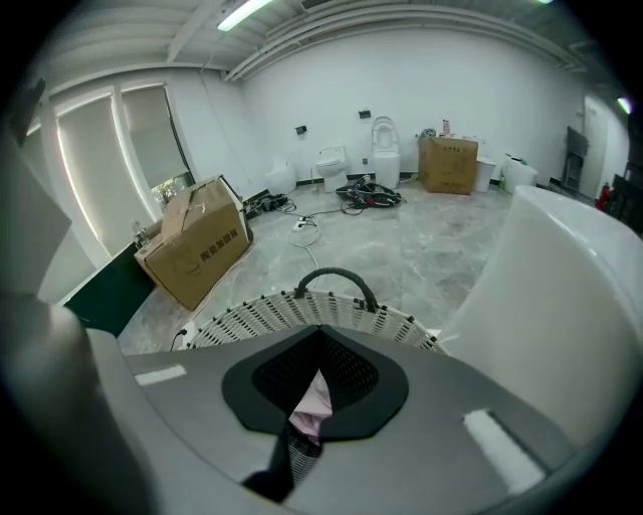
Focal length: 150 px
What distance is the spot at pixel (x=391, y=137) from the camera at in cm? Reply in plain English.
170 cm.
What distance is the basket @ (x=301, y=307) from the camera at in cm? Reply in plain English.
27 cm.
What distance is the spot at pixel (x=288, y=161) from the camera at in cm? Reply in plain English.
245 cm.
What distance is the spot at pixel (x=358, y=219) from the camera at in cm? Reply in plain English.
129 cm.
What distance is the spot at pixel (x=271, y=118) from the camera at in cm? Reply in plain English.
222 cm.
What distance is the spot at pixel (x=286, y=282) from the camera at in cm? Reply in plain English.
86 cm.
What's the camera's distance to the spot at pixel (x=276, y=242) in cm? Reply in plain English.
Its depth is about 126 cm.
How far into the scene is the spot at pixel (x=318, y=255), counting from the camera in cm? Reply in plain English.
Roughly 100 cm from the viewpoint.
